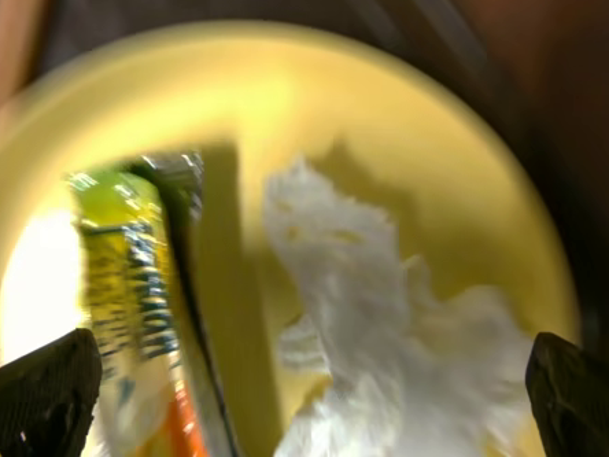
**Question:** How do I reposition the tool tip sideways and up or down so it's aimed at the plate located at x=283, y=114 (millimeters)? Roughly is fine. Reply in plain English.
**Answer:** Relative to where the gripper currently aims, the plate located at x=283, y=114 lies 7 mm to the left and 43 mm up.

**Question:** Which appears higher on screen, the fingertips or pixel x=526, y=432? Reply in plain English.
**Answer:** In the photo, the fingertips appear higher than pixel x=526, y=432.

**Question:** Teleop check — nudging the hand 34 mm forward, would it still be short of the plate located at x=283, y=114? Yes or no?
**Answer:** yes

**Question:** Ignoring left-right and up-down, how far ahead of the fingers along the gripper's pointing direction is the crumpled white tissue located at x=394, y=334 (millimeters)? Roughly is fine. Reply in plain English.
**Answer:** In the gripper's forward direction, the gap from the tips to the crumpled white tissue located at x=394, y=334 measures 31 mm.

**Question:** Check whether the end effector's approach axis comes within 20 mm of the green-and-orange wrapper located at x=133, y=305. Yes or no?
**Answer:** no

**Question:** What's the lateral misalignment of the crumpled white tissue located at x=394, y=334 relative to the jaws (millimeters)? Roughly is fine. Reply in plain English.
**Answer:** The lateral offset of the crumpled white tissue located at x=394, y=334 from the gripper fingertips is 25 mm to the right.

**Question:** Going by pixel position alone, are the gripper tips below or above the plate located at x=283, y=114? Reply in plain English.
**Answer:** The gripper tips appear below the plate located at x=283, y=114 in the frame.

